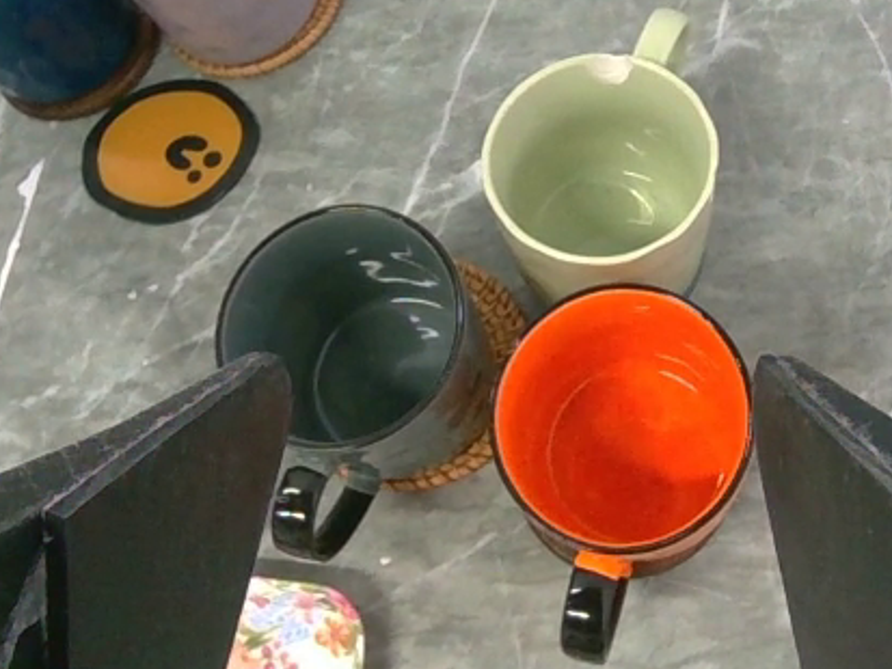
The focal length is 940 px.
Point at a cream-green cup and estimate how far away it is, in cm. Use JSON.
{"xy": [605, 175], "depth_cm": 41.7}
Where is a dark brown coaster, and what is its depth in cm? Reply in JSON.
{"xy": [126, 76], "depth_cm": 48.7}
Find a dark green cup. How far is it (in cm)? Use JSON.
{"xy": [346, 326], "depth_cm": 39.3}
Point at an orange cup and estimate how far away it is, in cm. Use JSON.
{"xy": [620, 417], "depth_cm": 38.5}
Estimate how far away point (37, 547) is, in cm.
7.9
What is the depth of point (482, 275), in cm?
42.8
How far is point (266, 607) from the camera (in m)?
0.382
